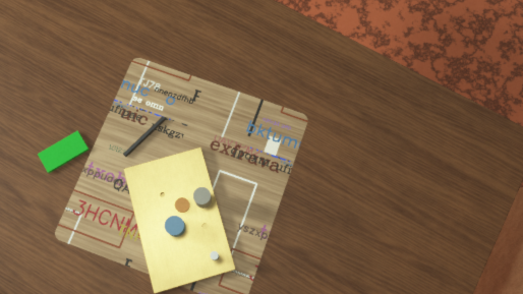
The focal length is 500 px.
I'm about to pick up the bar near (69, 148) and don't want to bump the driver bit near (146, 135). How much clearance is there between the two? 52 millimeters
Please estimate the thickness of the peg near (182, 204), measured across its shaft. 21 millimeters
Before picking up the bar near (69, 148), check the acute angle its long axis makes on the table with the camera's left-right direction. 33°
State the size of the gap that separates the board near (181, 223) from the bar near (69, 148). 64 millimeters
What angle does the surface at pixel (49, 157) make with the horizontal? 0°
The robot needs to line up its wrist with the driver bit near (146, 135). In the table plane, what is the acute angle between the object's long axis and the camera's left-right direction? 47°
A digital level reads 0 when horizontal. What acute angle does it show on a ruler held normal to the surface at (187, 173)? 90°
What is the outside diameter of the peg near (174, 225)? 27 millimeters
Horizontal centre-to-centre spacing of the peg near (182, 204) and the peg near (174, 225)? 33 millimeters
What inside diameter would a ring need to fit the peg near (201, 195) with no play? 24 millimeters
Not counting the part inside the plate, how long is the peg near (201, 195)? 37 millimeters
